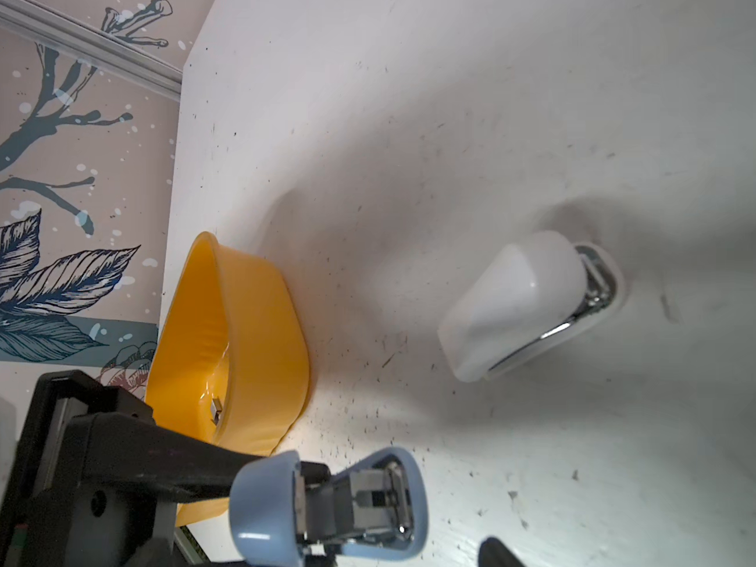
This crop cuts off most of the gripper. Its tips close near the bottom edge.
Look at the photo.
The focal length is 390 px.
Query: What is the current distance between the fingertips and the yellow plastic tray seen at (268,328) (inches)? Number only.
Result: 6.6
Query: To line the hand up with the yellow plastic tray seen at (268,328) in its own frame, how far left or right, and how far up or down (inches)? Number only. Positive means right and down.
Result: (-1.3, 0.9)
